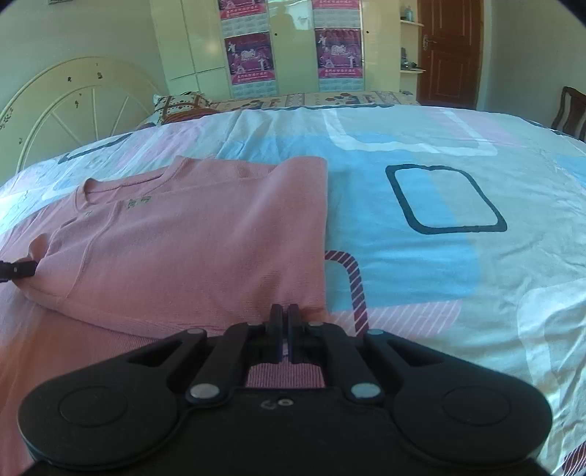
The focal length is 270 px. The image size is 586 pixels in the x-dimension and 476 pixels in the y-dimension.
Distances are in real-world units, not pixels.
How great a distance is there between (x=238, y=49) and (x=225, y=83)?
1.094 ft

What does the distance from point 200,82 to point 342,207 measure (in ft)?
7.938

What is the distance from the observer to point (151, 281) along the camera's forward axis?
0.190 metres

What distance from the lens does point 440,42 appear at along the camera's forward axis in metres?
1.900

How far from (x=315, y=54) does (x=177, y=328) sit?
238.4 cm

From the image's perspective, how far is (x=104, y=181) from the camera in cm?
34.1

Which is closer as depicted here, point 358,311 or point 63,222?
point 358,311

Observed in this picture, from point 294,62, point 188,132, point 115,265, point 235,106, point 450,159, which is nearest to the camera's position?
point 115,265

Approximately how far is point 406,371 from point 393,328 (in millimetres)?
95

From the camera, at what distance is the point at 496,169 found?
0.257m

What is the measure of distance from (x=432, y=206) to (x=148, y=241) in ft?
0.850

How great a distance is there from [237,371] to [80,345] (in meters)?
0.170

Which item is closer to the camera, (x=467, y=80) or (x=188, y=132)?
(x=188, y=132)

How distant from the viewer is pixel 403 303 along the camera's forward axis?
16.0 centimetres

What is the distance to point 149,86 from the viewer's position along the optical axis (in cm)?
168.1

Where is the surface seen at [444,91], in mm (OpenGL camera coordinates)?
(1738, 1758, -2298)

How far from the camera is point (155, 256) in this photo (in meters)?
0.208

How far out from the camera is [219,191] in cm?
26.2

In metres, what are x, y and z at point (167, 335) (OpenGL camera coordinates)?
(-0.074, -0.053, -0.150)

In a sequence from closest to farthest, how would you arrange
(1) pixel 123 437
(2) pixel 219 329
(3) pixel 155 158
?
(1) pixel 123 437 < (2) pixel 219 329 < (3) pixel 155 158

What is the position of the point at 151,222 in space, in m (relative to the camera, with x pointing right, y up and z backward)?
(-0.134, 0.027, -0.243)

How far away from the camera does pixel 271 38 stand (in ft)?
5.700

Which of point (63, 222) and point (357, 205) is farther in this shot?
point (63, 222)
